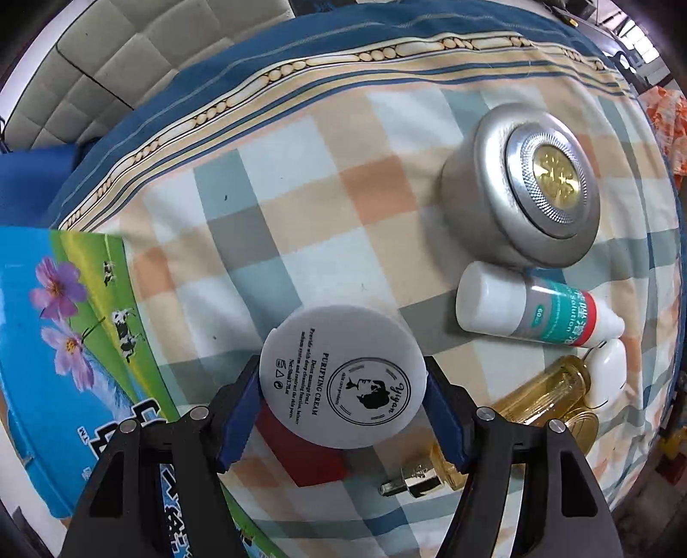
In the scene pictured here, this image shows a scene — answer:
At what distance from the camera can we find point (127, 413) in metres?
0.101

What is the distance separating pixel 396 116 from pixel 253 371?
5.43 inches

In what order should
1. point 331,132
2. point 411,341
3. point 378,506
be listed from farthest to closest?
point 378,506
point 331,132
point 411,341

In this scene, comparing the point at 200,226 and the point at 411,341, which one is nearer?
the point at 411,341

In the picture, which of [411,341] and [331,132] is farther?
[331,132]

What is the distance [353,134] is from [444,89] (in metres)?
0.061

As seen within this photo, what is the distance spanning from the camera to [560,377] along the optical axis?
11.7 cm

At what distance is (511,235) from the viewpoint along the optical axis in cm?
7.8

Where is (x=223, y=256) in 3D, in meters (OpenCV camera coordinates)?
(-0.062, -0.019, 0.131)

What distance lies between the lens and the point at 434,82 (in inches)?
4.14

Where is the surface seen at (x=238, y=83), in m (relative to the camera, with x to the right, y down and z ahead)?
(-0.061, -0.127, 0.114)

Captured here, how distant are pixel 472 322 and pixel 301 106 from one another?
0.137 metres

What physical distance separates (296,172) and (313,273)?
0.172 feet

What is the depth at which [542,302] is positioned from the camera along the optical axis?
96 mm

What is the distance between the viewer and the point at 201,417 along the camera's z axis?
2.70 inches

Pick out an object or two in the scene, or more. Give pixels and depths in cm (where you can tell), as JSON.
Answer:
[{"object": "silver round container", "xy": [524, 189], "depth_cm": 7.1}, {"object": "amber glass bottle", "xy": [541, 391]}, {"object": "white cream jar", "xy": [344, 374], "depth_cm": 9.3}, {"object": "plaid cloth", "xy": [301, 215], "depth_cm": 12.6}, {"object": "small white case", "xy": [606, 378]}, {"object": "teal label", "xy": [533, 313], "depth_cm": 9.6}]

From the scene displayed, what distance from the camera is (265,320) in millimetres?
133

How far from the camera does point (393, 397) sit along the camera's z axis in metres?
0.093
